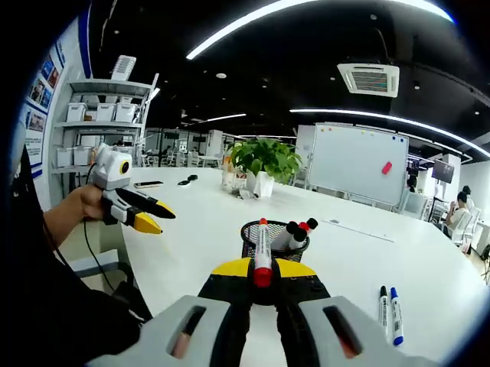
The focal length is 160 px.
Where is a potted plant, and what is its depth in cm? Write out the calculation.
Pixel: (264, 164)
Endpoints: (251, 139), (279, 182)
Span in the image = sqrt((279 - 251)**2 + (182 - 139)**2) = 51 px
True span ~ 24.7 cm
Depth = focal length * true span / span in the image = 160 * 24.7 / 51 = 77.5 cm
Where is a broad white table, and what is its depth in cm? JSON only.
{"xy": [191, 222], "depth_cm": 40.6}
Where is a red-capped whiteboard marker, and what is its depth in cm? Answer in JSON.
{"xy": [262, 248], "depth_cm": 13.7}
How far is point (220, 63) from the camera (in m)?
2.377
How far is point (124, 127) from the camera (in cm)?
150.3
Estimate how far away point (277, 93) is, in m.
3.430
